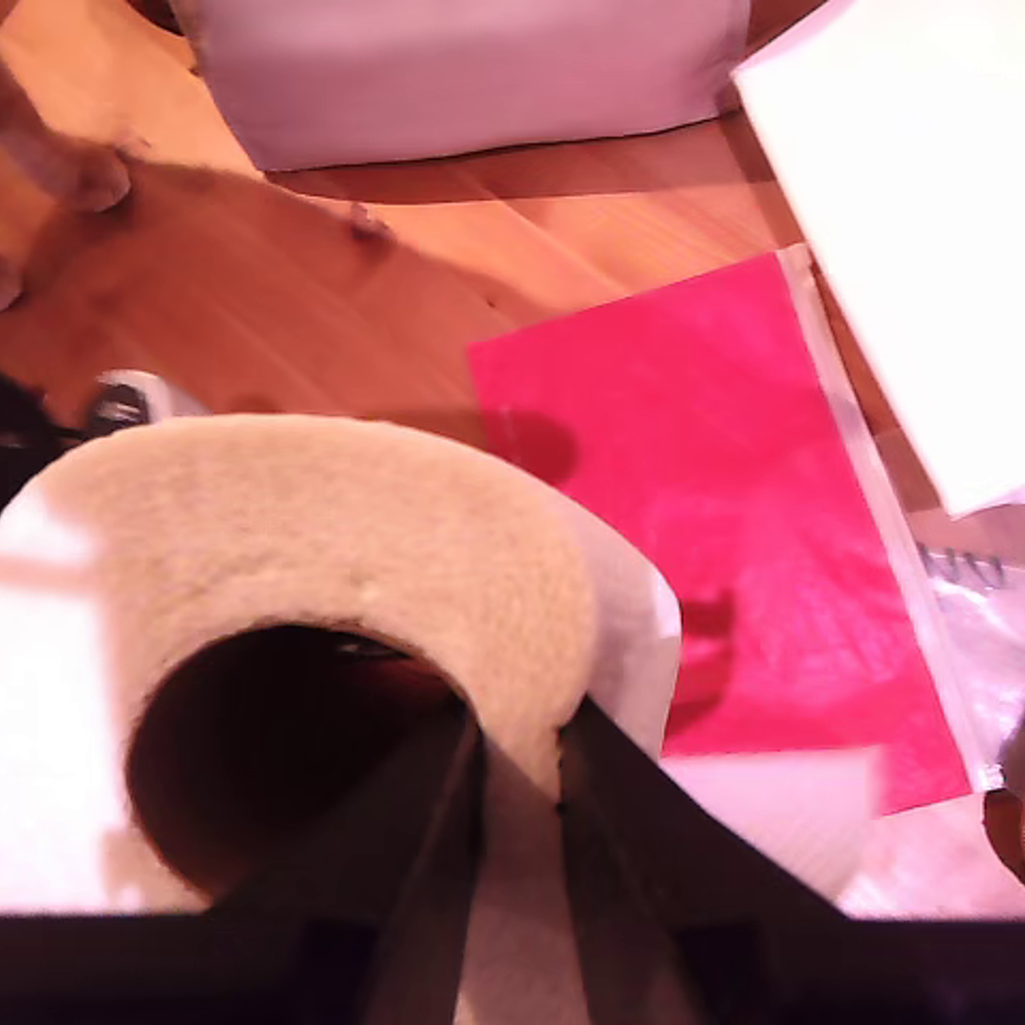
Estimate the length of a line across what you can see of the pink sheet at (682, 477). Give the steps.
Real size ≈ 22.3 cm
Opposite edges: (618, 304), (783, 751)
Apparent size = sqrt((783 - 618)^2 + (751 - 304)^2) = 476 px
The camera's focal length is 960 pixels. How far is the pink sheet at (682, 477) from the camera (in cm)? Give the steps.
Depth = focal length * real size / apparent size = 960 * 22.3 / 476 = 45.0 cm
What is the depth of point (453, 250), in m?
0.505
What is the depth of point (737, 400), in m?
0.453
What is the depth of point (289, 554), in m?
0.109
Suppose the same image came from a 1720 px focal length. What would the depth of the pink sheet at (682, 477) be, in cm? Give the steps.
Depth = focal length * real size / apparent size = 1720 * 22.3 / 476 = 80.6 cm
